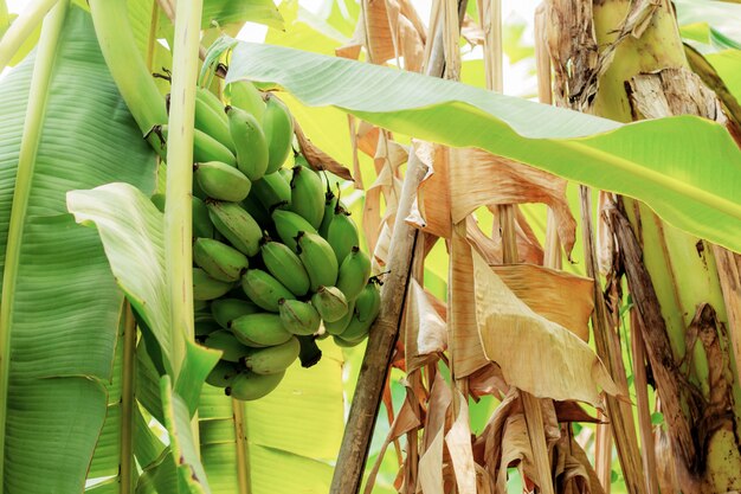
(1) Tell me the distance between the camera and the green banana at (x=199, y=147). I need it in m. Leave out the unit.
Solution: 2.15
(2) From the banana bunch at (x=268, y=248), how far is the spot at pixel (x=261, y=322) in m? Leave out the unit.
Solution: 0.13
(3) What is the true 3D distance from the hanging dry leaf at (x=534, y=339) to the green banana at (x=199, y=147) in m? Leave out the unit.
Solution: 0.65
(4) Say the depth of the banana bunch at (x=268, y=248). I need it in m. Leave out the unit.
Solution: 2.16
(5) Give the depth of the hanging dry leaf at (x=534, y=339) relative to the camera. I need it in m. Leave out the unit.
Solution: 2.16
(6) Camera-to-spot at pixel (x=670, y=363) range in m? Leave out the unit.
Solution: 2.26
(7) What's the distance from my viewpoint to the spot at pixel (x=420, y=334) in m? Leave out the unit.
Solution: 2.30
